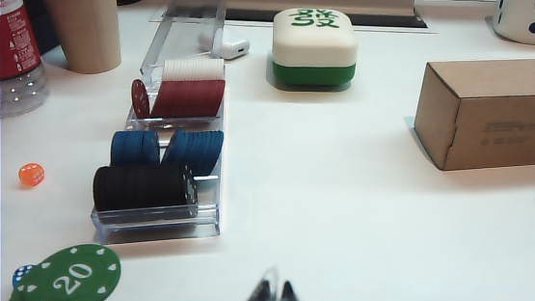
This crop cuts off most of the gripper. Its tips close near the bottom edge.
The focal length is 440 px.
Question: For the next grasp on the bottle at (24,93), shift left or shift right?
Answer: left

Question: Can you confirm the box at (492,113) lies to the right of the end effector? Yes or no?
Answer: Yes.

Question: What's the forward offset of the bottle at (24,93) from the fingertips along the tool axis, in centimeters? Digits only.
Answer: 28.2

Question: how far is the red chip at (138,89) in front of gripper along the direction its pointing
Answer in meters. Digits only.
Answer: 0.271

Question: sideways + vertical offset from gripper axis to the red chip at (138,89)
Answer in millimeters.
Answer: left 143, down 74

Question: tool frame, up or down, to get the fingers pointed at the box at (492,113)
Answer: down

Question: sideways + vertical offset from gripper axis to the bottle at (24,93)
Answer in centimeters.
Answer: left 24.8, down 8.3

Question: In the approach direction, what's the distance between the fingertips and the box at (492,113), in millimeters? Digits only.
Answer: 231

